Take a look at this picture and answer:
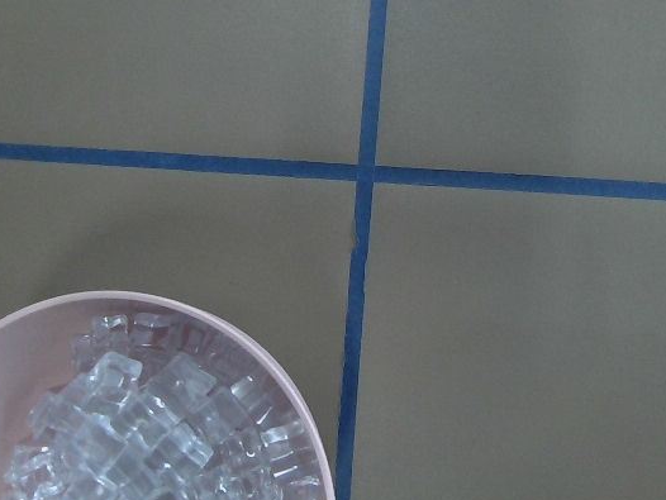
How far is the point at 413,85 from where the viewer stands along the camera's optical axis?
13.55 inches

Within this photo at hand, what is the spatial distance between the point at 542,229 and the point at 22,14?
34.7 cm

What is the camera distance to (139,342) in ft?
1.017

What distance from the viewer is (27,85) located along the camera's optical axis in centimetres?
36.8

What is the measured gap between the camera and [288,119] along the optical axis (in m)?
0.352

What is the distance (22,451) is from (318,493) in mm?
165

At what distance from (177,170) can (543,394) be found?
0.255m

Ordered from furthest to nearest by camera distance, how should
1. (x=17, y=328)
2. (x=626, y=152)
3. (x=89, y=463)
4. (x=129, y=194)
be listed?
(x=129, y=194)
(x=626, y=152)
(x=89, y=463)
(x=17, y=328)

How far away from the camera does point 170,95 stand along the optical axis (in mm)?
359

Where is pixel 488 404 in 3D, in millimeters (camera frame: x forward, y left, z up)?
(341, -90, -90)

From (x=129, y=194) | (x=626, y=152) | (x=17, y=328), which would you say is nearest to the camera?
(x=17, y=328)

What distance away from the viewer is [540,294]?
338 mm

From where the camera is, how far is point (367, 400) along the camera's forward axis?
34.8cm

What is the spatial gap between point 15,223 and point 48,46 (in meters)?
0.112

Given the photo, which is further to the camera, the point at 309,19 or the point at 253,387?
the point at 309,19

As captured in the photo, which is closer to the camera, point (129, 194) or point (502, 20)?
point (502, 20)

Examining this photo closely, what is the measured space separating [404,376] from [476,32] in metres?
0.208

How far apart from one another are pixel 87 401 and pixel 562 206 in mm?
279

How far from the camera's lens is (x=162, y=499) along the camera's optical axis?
29.8 centimetres

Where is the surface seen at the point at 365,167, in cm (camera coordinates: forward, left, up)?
(34.7, -1.9, 4.9)

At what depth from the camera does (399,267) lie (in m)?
0.346

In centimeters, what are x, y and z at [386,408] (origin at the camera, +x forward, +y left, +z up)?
(34.7, -3.2, -9.3)

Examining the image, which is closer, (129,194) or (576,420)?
(576,420)
